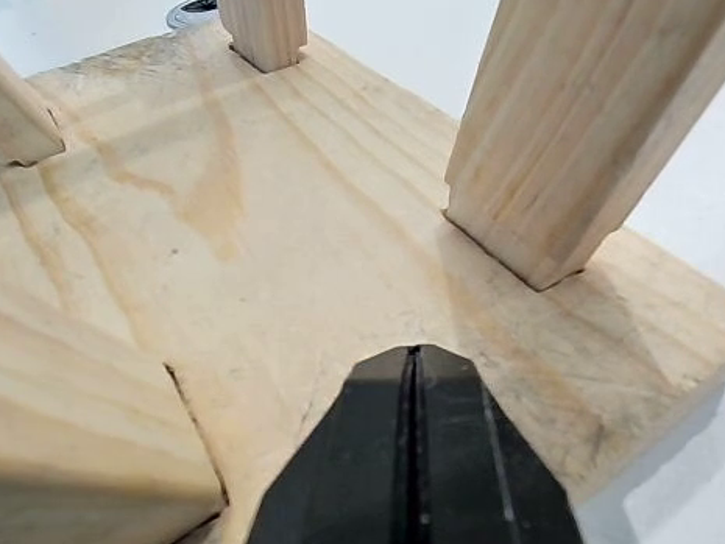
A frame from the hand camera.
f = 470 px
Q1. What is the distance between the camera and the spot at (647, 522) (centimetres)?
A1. 8.2 centimetres

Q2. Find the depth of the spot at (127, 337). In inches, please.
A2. 4.6 inches

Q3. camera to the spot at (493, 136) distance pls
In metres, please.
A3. 0.113 metres

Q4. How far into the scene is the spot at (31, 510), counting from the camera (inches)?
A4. 2.3 inches

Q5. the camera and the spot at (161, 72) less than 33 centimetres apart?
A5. Yes

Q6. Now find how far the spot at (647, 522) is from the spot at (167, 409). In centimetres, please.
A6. 9.5 centimetres

